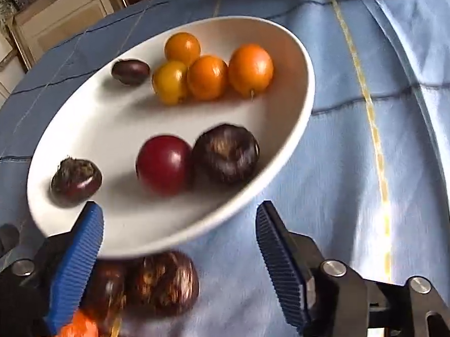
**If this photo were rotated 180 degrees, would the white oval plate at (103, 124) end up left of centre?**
no

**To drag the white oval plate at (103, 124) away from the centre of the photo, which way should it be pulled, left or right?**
left

